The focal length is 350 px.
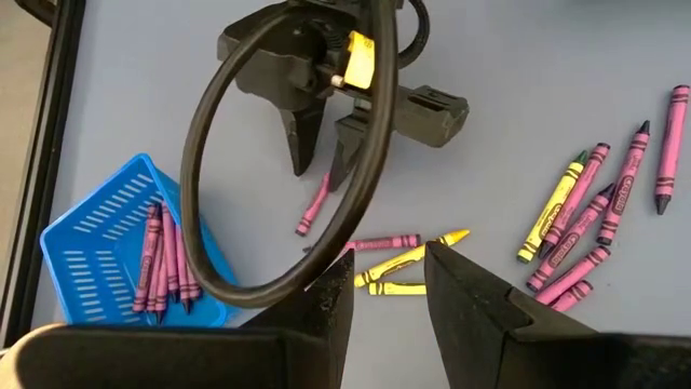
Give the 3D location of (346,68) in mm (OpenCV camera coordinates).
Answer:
(-1, -67, 179)

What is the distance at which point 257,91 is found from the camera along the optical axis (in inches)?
7.53

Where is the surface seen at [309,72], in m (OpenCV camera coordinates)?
(-0.019, -0.060, 0.168)

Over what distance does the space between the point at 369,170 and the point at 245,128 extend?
0.263 metres

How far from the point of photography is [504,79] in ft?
0.899

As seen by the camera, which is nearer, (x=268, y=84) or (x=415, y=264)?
(x=268, y=84)

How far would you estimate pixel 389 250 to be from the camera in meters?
0.266

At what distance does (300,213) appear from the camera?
29.1 cm

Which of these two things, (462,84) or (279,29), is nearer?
(279,29)

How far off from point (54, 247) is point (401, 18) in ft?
1.139

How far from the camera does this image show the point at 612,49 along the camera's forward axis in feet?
0.851

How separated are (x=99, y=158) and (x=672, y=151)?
19.27 inches

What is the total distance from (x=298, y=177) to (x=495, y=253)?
165 millimetres

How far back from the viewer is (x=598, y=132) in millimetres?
249

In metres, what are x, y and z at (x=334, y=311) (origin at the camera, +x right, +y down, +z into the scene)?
(-0.003, 0.021, 0.064)

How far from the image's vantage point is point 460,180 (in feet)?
0.868

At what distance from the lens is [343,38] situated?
174mm

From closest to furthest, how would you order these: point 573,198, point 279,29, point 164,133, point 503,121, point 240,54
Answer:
point 240,54, point 279,29, point 573,198, point 503,121, point 164,133

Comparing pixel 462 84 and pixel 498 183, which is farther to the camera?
pixel 462 84

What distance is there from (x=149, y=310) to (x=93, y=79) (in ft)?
0.899

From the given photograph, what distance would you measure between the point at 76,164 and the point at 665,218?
0.517 metres

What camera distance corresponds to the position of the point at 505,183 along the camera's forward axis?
0.841ft

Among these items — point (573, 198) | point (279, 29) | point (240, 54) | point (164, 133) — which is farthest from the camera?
point (164, 133)
